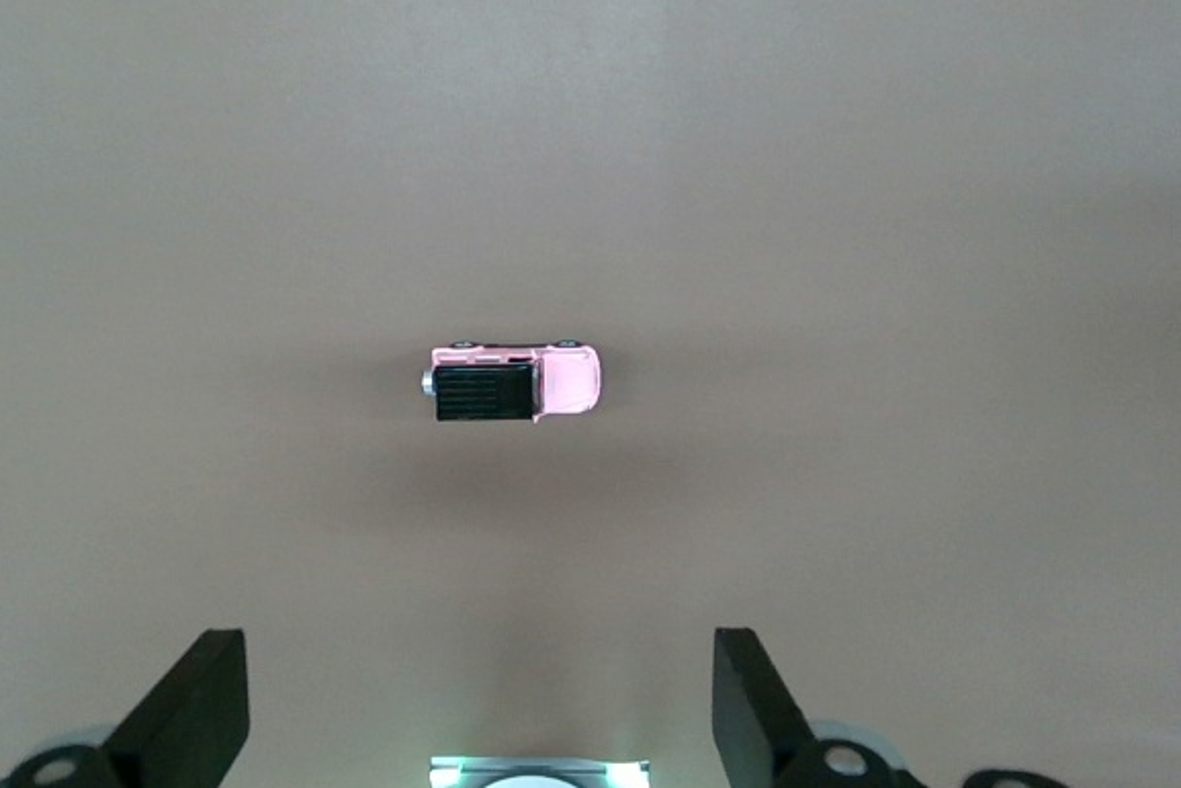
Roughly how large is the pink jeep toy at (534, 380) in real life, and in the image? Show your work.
Real size ≈ 13.2 cm
Opposite edges: (422, 383), (600, 379)
Apparent size = √((600 - 422)² + (383 - 379)²) = 178 px
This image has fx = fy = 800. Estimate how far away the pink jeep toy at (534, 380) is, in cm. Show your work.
Distance = focal length · real size / apparent size = 800 · 13.2 / 178 = 59.3 cm
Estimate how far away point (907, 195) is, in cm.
58.3
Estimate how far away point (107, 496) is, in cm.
65.1
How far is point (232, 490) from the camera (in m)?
0.648
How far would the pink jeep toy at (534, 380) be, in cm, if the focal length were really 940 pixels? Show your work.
Distance = focal length · real size / apparent size = 940 · 13.2 / 178 = 69.7 cm
